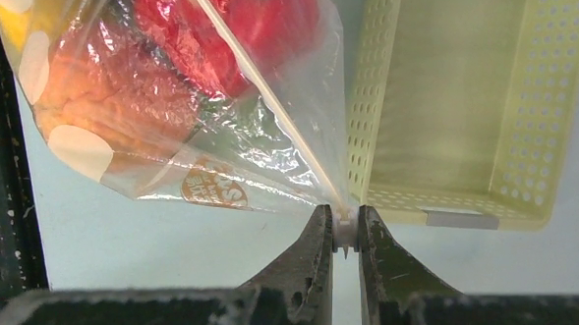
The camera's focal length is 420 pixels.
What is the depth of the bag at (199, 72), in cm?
16.8
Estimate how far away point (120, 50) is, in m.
0.164
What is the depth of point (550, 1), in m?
0.435
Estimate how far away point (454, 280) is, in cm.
48.9
